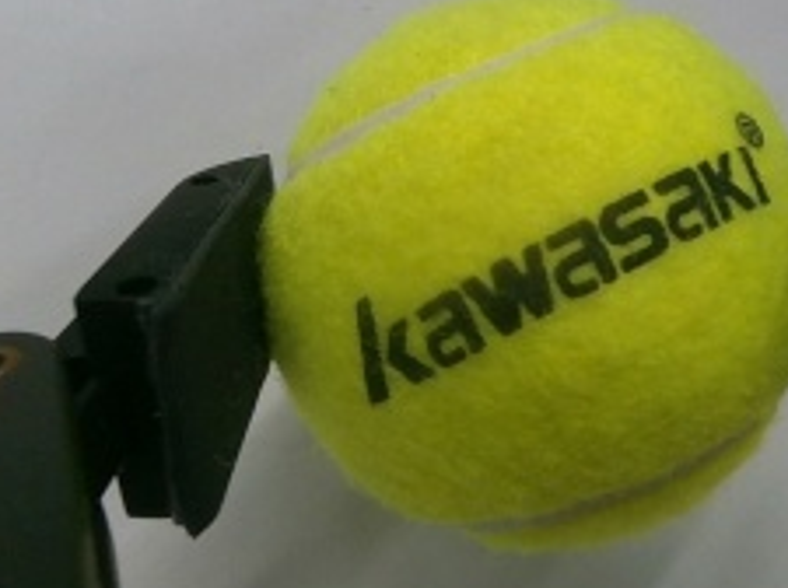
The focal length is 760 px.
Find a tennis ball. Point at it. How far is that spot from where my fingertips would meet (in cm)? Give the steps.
Where the fingertips would meet: pixel (513, 243), depth ≈ 10.8 cm
Tennis ball: pixel (544, 260), depth ≈ 7.6 cm
Ahead = object depth - fingertip depth = 7.6 - 10.8 = -3.2 cm
Right of the fingertips ≈ 0.2 cm
Down from the fingertips ≈ 0.3 cm
Total distance = sqrt(ahead^2 + right^2 + down^2) = sqrt((-3.2)^2 + 0.2^2 + 0.3^2) = 3.2 cm
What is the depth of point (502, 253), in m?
0.077
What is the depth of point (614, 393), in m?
0.077
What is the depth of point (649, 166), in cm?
7.7
